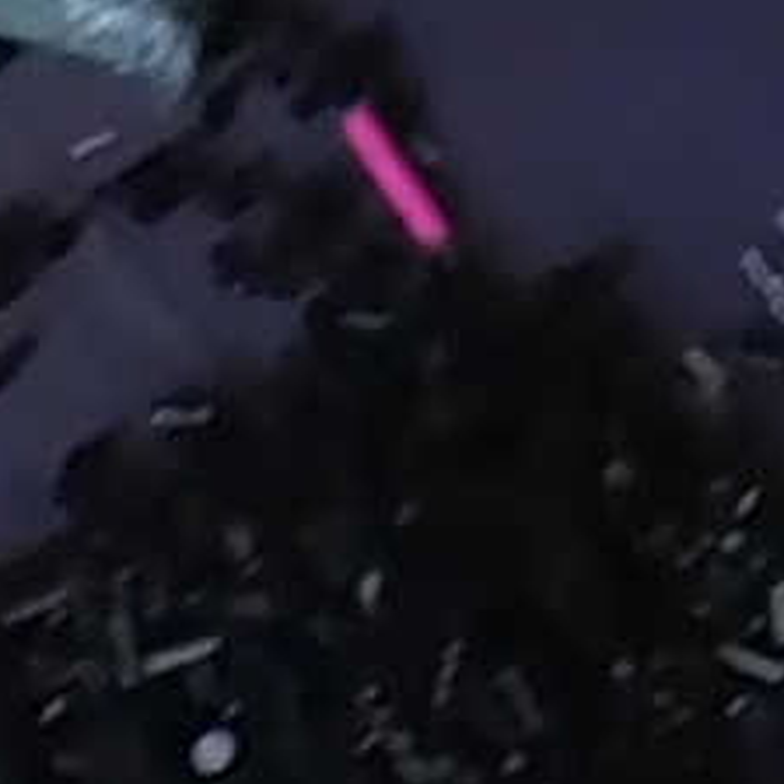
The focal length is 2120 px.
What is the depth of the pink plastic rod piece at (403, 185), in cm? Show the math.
Edge pixels: (347, 107), (445, 249)
Real size ≈ 5.3 cm
Size in the image = √((445 - 347)² + (249 - 107)²) = 173 px
Depth = focal length · real size / size in the image = 2120 · 5.3 / 173 = 64.9 cm
